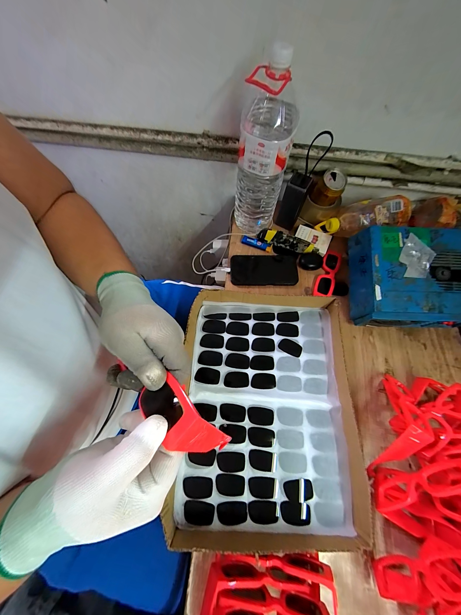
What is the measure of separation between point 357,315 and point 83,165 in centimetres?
81.0

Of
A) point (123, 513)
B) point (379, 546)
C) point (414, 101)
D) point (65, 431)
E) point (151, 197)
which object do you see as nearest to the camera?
point (123, 513)

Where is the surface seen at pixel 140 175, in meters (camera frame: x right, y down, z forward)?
(-0.253, -0.372, 0.618)

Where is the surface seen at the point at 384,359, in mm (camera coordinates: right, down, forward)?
(340, 116, 485)

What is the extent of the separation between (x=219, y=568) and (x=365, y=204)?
73.7 cm

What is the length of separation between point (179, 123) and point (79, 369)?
1.879ft

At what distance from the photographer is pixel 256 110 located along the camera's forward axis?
1.267 ft

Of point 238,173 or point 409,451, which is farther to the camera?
point 238,173

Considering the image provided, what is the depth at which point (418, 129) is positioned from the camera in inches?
20.28

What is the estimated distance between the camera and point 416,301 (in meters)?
0.431

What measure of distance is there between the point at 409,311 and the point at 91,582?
0.704 m

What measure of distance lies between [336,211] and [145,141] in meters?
0.507

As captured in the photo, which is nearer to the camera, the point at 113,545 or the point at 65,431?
the point at 65,431

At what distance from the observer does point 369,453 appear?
41.2 cm

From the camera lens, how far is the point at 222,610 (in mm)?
280

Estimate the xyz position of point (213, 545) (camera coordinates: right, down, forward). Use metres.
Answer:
(-0.023, 0.336, 0.309)

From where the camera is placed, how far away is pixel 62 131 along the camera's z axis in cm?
52.4

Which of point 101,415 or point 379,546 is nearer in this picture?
point 101,415

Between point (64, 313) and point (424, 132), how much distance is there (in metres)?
0.821

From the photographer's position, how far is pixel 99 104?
0.509 metres

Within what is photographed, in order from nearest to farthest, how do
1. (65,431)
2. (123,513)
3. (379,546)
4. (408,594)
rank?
(123,513) → (65,431) → (408,594) → (379,546)

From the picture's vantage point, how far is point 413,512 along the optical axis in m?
0.350

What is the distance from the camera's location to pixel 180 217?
77.7cm
